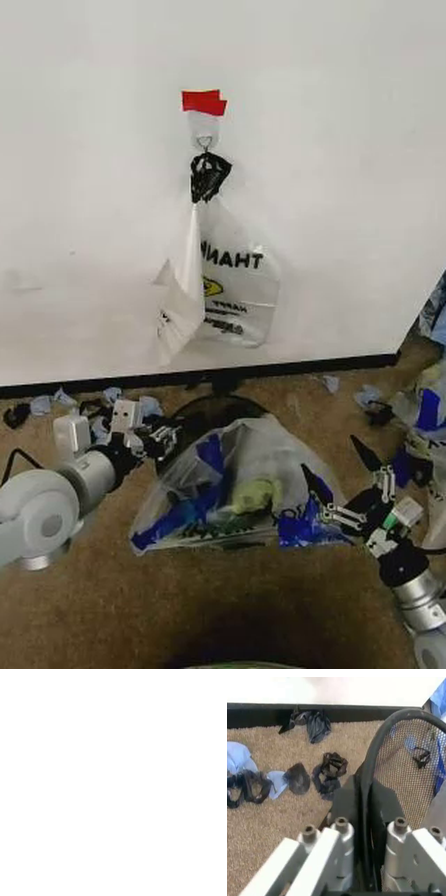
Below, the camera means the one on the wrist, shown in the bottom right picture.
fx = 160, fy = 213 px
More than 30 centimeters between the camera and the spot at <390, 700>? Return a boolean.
True
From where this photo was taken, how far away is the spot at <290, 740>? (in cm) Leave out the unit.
40.8
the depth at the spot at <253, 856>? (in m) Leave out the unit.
0.307
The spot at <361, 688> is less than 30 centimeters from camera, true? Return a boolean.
False
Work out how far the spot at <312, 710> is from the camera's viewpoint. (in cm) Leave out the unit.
41.7
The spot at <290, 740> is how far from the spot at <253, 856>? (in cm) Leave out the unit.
21.3
